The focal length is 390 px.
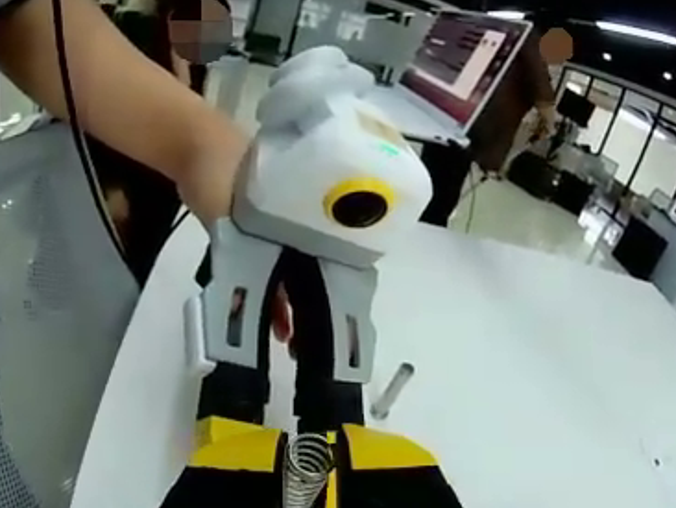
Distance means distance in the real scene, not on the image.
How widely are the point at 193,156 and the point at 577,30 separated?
6.43 metres

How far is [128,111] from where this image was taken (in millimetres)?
217

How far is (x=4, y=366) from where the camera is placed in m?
0.17

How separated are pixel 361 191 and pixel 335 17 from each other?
5.85 meters

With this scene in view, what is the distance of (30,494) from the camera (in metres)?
0.15

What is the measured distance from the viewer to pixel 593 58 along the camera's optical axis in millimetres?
4631

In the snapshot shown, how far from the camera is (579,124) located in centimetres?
412.4

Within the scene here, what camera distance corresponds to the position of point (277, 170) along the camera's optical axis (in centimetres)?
13.9

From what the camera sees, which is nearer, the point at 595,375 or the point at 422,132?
the point at 595,375

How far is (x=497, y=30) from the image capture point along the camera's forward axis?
0.58m

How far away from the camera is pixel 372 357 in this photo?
0.18 meters

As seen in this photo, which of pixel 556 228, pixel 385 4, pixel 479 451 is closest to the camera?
pixel 479 451

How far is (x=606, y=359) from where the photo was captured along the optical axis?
47.9 centimetres

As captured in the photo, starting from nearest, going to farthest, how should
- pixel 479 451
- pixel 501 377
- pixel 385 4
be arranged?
pixel 479 451, pixel 501 377, pixel 385 4

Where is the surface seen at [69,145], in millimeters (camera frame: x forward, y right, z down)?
(237, -201, -85)

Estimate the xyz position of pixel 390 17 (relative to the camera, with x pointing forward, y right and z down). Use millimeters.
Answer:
(4953, 846, -3444)

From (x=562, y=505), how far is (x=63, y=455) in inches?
15.99

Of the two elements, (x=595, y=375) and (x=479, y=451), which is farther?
(x=595, y=375)

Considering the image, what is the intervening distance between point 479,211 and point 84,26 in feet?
11.92

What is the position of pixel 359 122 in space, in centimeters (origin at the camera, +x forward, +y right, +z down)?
(14.0, 0.9, -4.9)

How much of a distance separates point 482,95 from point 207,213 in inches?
22.02

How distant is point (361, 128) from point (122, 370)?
252 mm

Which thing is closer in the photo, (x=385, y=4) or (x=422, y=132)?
(x=422, y=132)
